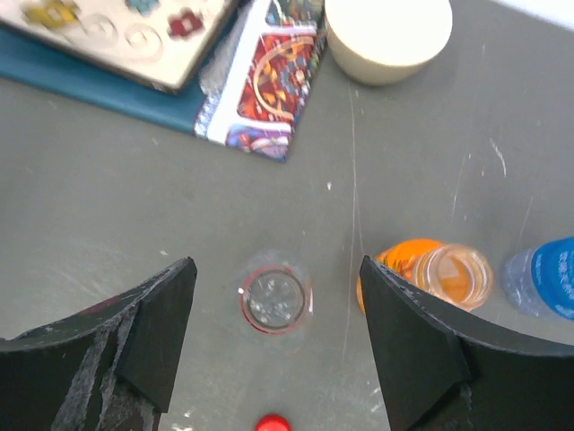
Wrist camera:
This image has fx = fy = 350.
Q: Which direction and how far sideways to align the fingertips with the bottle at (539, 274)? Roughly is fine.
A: Right: 20 cm.
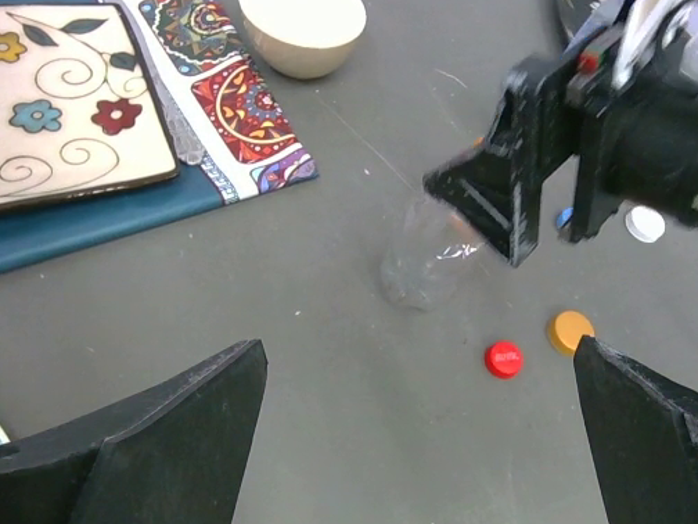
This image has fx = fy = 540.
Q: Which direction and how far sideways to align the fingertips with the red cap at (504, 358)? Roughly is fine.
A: Right: 7 cm.
